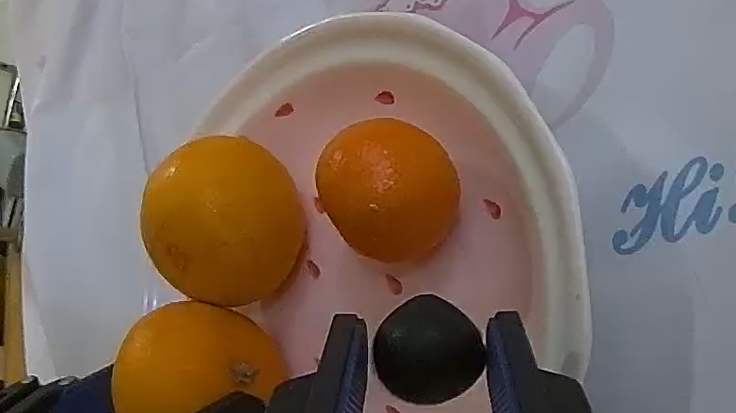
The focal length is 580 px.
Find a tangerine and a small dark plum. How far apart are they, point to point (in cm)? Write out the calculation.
Tangerine: pixel (387, 187), depth ~ 15.7 cm
Small dark plum: pixel (429, 350), depth ~ 11.8 cm
Difference in the image plane ~ 3.6 cm
Depth difference = 15.7 - 11.8 = 3.9 cm
Straight-line distance = sqrt(difference in the image plane**2 + depth difference**2) = sqrt(3.6**2 + 3.9**2) = 5.3 cm
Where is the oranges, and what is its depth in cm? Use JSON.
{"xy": [222, 218], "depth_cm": 18.0}
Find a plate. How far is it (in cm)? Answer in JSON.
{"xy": [539, 162], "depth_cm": 14.4}
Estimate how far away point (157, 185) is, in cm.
18.8
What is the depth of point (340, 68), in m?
0.204
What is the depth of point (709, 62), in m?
0.133
